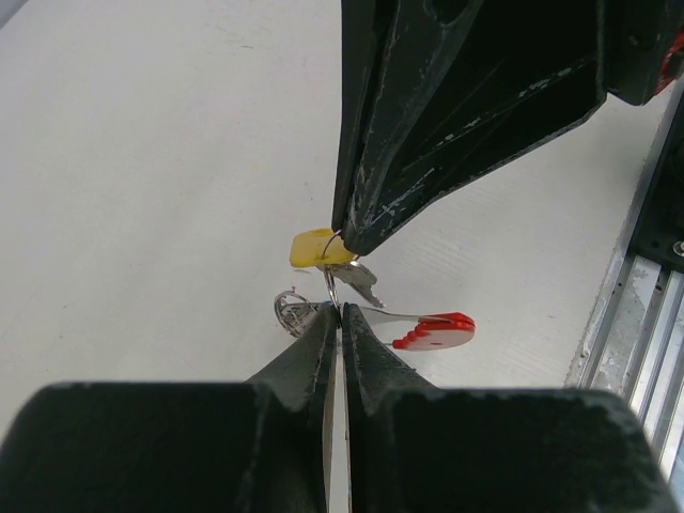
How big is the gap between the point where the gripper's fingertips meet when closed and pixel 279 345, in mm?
215

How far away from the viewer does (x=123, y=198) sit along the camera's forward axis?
0.405m

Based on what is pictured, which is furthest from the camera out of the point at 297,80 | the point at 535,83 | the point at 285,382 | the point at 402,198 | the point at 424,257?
the point at 297,80

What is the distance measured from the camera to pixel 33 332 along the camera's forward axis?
0.369 meters

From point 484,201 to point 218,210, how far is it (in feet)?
0.806

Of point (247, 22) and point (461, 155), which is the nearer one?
point (461, 155)

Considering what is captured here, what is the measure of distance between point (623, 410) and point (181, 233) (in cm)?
39.8

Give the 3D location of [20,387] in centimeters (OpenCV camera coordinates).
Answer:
(-27.6, 10.9, 35.5)

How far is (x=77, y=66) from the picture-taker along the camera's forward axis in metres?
0.461

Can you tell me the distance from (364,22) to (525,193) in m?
0.330

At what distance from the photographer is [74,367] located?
35.7 cm

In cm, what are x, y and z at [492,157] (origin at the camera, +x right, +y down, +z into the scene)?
(4.2, -2.9, 11.6)

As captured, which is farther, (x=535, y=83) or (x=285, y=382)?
(x=535, y=83)

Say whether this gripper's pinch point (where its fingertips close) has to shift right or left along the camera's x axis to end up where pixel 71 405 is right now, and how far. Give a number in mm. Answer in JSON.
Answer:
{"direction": "left", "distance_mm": 22}

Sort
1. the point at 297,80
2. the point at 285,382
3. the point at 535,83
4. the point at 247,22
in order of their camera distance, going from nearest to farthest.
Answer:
1. the point at 285,382
2. the point at 535,83
3. the point at 297,80
4. the point at 247,22

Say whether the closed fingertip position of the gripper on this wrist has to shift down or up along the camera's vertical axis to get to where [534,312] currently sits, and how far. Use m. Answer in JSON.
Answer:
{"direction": "down", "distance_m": 0.025}

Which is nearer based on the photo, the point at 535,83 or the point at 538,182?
the point at 535,83

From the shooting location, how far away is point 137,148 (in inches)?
16.61

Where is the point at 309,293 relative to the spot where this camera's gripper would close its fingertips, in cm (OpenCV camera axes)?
(-2.9, 1.0, 21.4)

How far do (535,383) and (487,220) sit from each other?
141 mm

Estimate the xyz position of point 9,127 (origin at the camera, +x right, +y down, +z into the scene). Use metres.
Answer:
(-0.355, -0.142, 0.441)

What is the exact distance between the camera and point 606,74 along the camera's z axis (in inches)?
4.01

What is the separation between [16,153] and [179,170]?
181 mm

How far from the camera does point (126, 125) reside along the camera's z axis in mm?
432

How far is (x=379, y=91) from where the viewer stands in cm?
9.4

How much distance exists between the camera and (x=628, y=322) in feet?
1.117

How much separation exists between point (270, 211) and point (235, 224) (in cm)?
3.5
